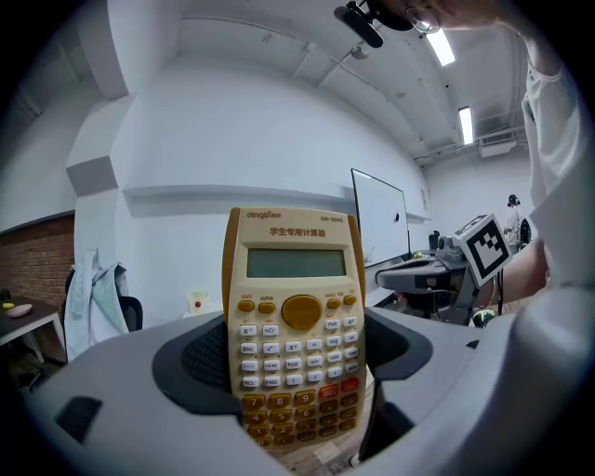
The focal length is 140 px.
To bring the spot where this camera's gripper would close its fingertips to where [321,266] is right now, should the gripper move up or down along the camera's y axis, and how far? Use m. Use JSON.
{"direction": "up", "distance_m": 0.034}

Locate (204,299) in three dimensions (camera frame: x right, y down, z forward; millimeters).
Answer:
(-474, 319, 602)

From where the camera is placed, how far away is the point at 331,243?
9.8cm

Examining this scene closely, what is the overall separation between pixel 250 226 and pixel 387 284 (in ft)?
0.692

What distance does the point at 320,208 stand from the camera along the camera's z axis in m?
1.310

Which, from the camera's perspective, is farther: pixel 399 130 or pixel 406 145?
pixel 406 145

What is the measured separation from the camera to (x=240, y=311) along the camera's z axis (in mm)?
79

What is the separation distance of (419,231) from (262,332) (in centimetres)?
370.8

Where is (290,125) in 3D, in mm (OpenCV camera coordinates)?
(-68, -989, 1038)

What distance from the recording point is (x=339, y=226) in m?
0.102

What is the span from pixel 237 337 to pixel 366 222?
4.175 feet

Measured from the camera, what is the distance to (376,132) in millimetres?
1857

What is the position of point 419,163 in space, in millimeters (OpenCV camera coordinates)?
(3487, -2136, 2995)

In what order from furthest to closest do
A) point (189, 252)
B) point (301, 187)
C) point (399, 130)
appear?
point (399, 130) → point (301, 187) → point (189, 252)

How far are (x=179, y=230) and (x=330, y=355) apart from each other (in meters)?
1.045

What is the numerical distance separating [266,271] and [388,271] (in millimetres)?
203

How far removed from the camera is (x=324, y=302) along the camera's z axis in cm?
8.4

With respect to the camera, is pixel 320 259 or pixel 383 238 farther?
pixel 383 238

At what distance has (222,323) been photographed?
7.7cm

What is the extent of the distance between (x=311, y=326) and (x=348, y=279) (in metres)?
0.040

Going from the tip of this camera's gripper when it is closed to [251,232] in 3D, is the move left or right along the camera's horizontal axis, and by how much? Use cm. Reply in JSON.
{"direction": "left", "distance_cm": 4.0}

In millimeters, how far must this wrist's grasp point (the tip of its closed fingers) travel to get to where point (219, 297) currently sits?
985

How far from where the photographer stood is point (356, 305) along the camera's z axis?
88 millimetres

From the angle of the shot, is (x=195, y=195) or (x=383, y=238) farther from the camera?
(x=383, y=238)

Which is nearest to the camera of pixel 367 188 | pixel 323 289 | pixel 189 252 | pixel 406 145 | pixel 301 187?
pixel 323 289

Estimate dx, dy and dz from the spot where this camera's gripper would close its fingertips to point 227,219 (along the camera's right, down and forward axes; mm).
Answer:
(-501, -175, 800)

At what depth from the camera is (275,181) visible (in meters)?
0.937
